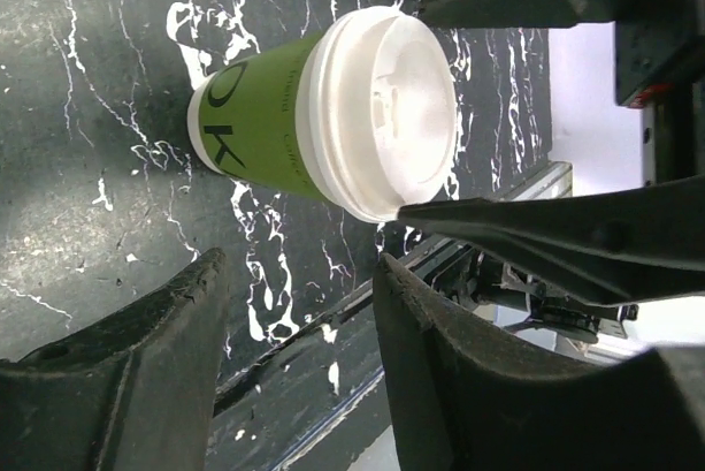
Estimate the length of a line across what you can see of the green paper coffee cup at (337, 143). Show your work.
Physical size ≈ 7.8 cm
Edges: (294, 42), (370, 221)
Size in the image = √((370 - 294)² + (221 - 42)²) = 194 px
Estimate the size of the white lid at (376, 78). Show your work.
Physical size ≈ 7.5 cm
Edges: (363, 10), (401, 205)
Size in the image = √((401 - 363)² + (205 - 10)²) = 199 px
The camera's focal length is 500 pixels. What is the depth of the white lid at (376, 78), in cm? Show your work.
Distance = focal length × physical size / size in the image = 500 × 7.5 / 199 = 18.8 cm
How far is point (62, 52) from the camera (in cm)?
21.8
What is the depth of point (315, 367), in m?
0.362
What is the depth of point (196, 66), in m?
0.268
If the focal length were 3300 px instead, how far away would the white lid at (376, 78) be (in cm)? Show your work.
Distance = focal length × physical size / size in the image = 3300 × 7.5 / 199 = 124.4 cm
